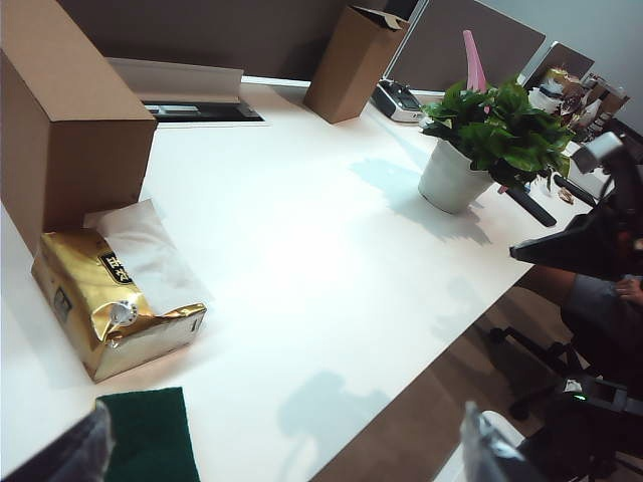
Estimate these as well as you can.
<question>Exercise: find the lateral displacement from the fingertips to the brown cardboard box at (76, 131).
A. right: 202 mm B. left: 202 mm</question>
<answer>B</answer>
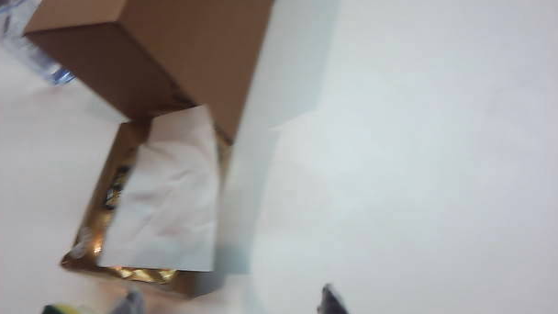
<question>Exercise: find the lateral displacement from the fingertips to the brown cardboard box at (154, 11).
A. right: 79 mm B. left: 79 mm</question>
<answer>B</answer>
